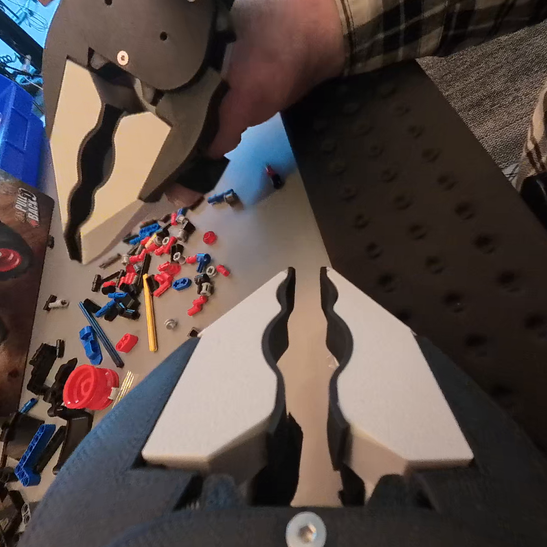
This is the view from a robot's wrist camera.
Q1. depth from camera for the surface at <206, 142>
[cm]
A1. It's 17.8 centimetres away.

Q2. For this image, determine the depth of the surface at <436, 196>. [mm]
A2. It's roughly 166 millimetres from the lens.

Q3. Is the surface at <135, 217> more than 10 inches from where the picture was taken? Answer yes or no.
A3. no

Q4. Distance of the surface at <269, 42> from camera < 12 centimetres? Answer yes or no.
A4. no

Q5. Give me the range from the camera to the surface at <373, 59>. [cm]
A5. Its depth is about 22.7 centimetres.

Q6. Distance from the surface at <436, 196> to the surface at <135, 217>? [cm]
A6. They're about 16.2 centimetres apart.

